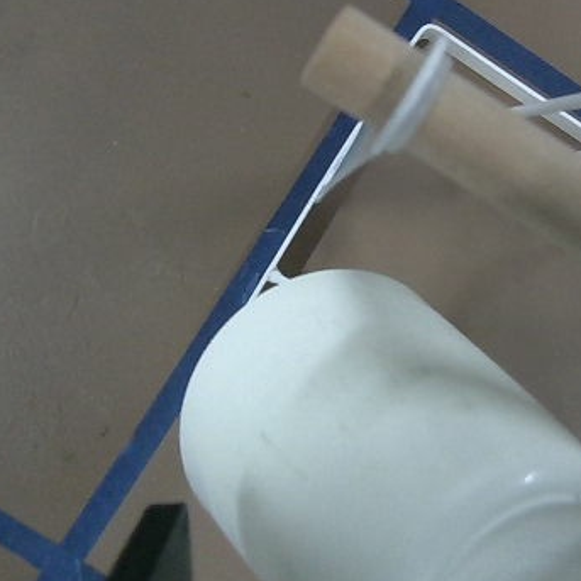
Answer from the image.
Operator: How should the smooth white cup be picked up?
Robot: Gently, with a firm, even grip.
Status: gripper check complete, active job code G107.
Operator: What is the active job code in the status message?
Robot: The active job code is G107.
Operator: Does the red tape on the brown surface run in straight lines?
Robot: The tape does run in straight lines, but it is blue, not red.
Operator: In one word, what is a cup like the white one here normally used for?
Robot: Drinking
